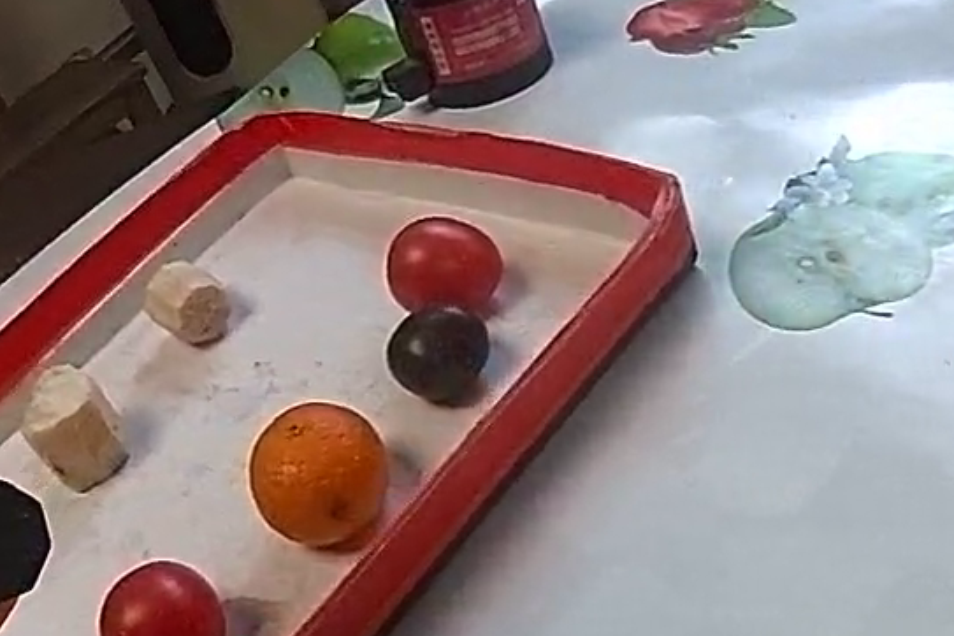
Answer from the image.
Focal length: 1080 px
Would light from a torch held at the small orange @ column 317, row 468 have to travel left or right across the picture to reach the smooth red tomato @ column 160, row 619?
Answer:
Left
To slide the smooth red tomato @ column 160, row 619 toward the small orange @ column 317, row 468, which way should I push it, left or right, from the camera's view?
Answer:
Right
